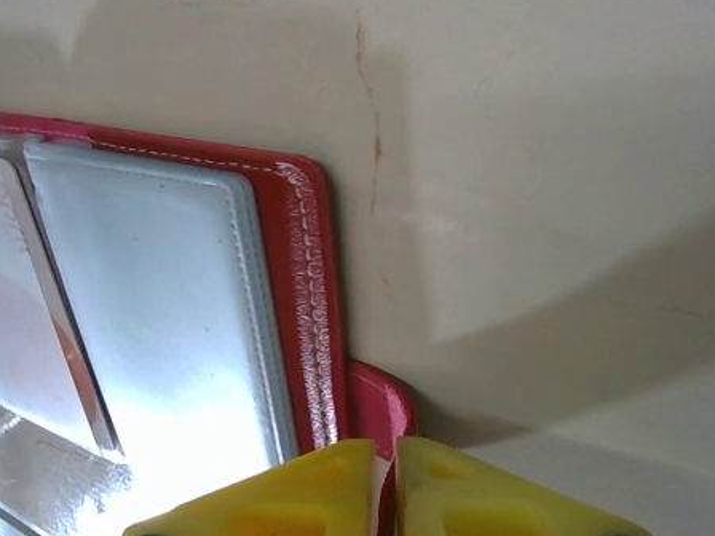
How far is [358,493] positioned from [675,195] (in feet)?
0.171

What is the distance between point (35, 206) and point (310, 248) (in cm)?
7.5

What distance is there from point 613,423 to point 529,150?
0.044 metres

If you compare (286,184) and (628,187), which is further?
(286,184)

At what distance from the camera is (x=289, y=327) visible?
116mm

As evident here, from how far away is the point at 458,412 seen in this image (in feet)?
0.362

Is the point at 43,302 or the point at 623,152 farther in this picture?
the point at 43,302

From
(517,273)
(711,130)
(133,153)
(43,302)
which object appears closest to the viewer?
(711,130)

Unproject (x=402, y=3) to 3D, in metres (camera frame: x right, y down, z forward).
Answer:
(0.006, -0.035, 0.082)

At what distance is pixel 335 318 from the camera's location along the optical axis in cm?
11.2

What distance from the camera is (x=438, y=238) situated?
0.315 feet

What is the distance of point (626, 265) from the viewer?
8.2cm

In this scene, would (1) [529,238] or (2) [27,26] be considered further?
(2) [27,26]

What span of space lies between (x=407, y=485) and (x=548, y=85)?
52 mm

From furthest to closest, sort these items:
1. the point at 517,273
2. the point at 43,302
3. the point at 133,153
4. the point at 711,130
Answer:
the point at 43,302 > the point at 133,153 > the point at 517,273 > the point at 711,130

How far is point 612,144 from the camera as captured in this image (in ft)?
0.248

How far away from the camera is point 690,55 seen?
0.219 feet

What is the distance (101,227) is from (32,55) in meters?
0.040

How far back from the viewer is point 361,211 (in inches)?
4.02

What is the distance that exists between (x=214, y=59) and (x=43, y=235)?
2.71 inches

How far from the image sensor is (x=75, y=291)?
5.79 inches

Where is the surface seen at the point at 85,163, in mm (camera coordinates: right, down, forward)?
(-53, -20, 122)

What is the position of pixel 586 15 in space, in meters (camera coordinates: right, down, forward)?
(0.027, -0.029, 0.071)
